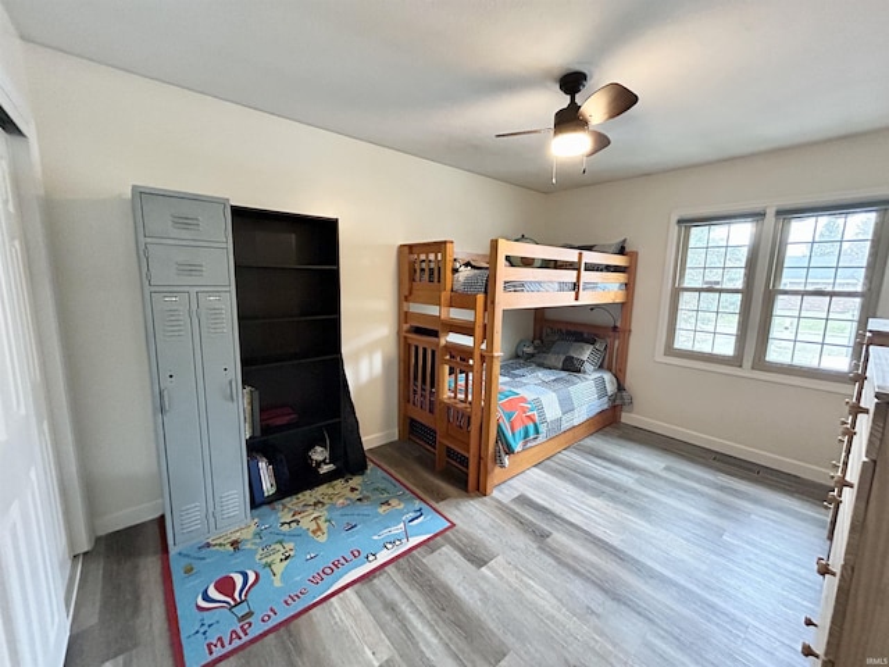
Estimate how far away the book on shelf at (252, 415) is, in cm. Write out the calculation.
Edges: (250, 385), (253, 437)
Actual size ≈ 31.2 cm
Apparent size = √((253 - 250)² + (437 - 385)²) = 52 px
Focal length ≈ 370 px
Distance from the camera = focal length · actual size / apparent size = 370 · 31.2 / 52 = 222.0 cm
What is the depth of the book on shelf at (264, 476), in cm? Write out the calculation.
Edges: (255, 452), (261, 504)
Actual size ≈ 32.8 cm
Apparent size = √((261 - 255)² + (504 - 452)²) = 52 px
Distance from the camera = focal length · actual size / apparent size = 370 · 32.8 / 52 = 233.4 cm
